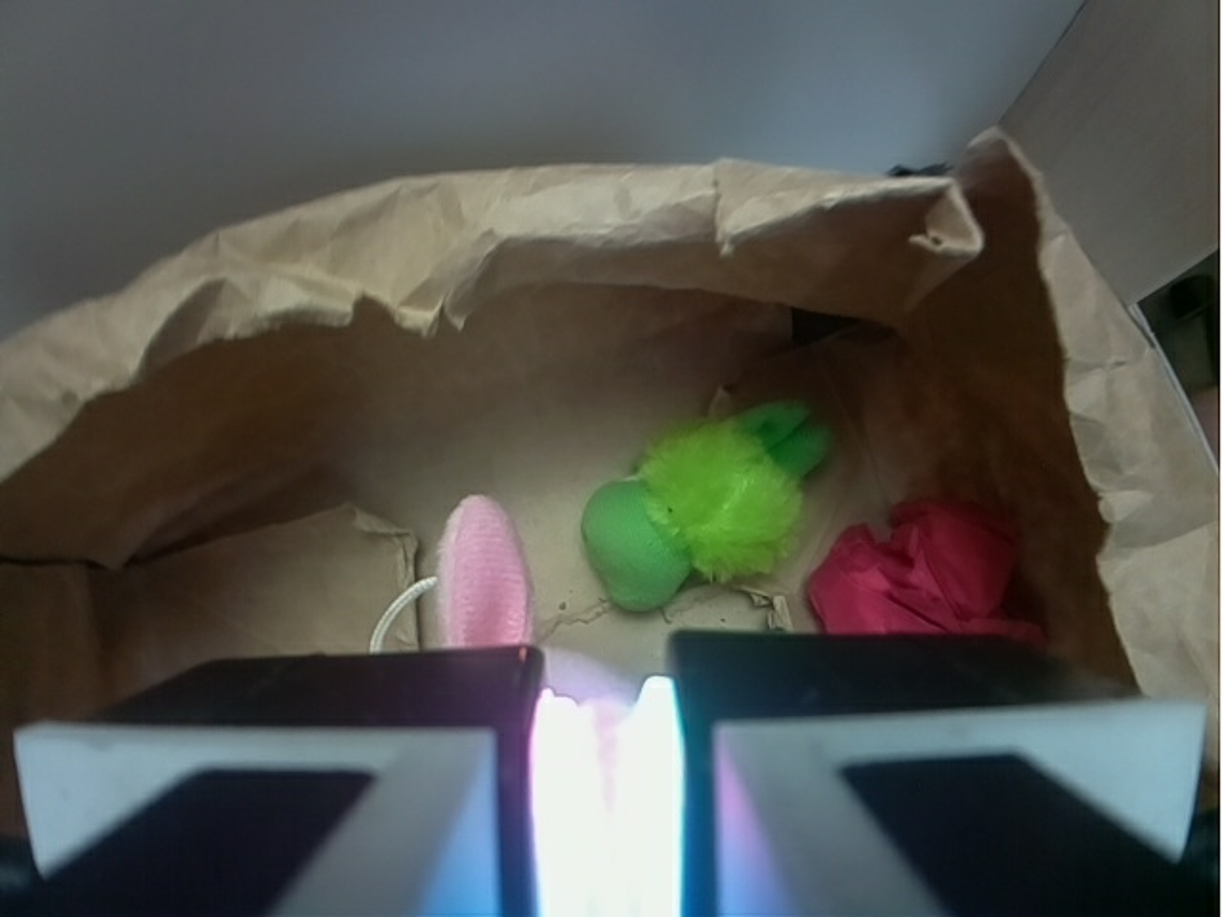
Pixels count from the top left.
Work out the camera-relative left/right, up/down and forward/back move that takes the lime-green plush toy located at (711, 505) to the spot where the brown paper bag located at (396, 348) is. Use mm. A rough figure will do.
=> left by 86, up by 44, forward by 16
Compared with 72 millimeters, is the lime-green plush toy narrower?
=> yes
